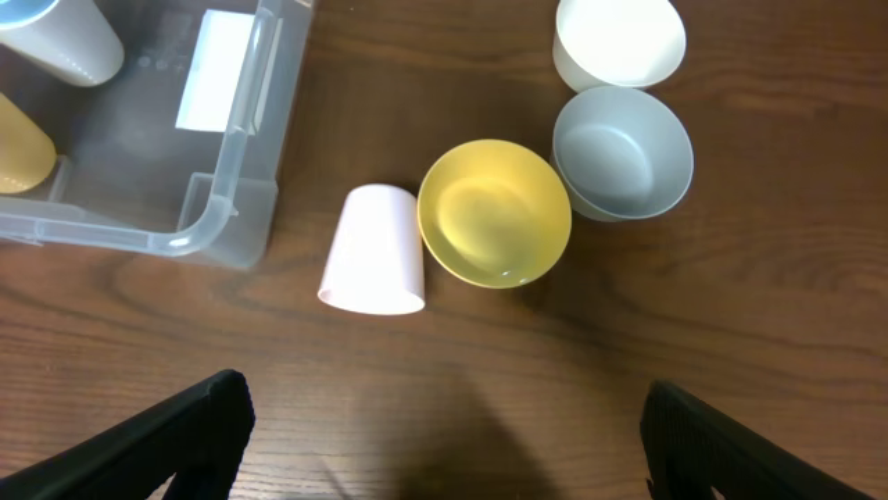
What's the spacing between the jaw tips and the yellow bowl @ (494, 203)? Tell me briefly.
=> Approximately 30.7 centimetres.
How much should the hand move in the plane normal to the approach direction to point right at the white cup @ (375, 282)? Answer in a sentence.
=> To line the gripper up with the white cup @ (375, 282) in its own frame, it should move 4.4 centimetres to the left and 7.3 centimetres down.
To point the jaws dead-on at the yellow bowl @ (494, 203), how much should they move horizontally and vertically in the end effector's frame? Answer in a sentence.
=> It's 4.5 centimetres to the right and 5.5 centimetres down.
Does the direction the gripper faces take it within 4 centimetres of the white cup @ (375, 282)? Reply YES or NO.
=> NO
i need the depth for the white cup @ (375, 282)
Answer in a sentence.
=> I'd say 29.7 centimetres.
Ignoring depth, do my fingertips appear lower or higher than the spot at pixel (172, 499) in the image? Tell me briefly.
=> The fingertips are higher in the image.
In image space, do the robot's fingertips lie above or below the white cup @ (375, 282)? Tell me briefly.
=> In the image, the robot's fingertips are below the white cup @ (375, 282).
